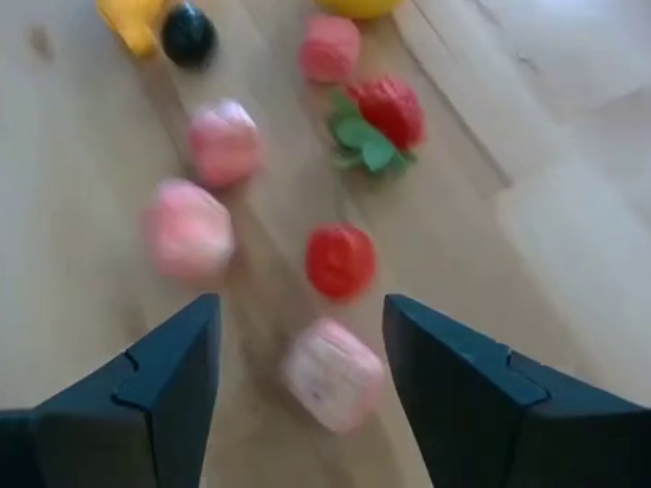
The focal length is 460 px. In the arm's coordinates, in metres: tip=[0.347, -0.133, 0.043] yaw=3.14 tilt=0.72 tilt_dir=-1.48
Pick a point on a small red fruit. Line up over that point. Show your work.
Small red fruit: pixel (382, 95)
Going straight down, the gripper lands at: (314, 330)
Gap right in the picture ≈ 0.025 m
Gap up in the picture ≈ 0.078 m
Picture right, in the arm's axes = (cos(yaw), sin(yaw)) = (cos(3.14), sin(3.14)) = (-1.000, 0.002)
Picture up, in the arm's axes = (-sin(yaw), cos(yaw)) = (-0.002, -1.000)
Move = gap right × picture right + gap up × picture up = 0.025 × (-1.000, 0.002) + 0.078 × (-0.002, -1.000) = (-0.025, -0.078) m
Goal = tip + move = (0.347, -0.133) + (-0.025, -0.078) = (0.322, -0.211) m
Length of the move = √((-0.025)² + (-0.078)²) = 0.082 m
Lined up to begin with (within 0.02 m)? 0.082 ≥ 0.02, so no
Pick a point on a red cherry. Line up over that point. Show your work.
Red cherry: pixel (339, 260)
Going straight down, the gripper lands at: (314, 330)
Gap right in the picture ≈ 0.008 m
Gap up in the picture ≈ 0.023 m
Picture right, in the arm's axes = (cos(yaw), sin(yaw)) = (cos(3.14), sin(3.14)) = (-1.000, 0.002)
Picture up, in the arm's axes = (-sin(yaw), cos(yaw)) = (-0.002, -1.000)
Move = gap right × picture right + gap up × picture up = 0.008 × (-1.000, 0.002) + 0.023 × (-0.002, -1.000) = (-0.008, -0.023) m
Goal = tip + move = (0.347, -0.133) + (-0.008, -0.023) = (0.339, -0.156) m
Length of the move = √((-0.008)² + (-0.023)²) = 0.024 m
Lined up to begin with (within 0.02 m)? 0.024 ≥ 0.02, so no
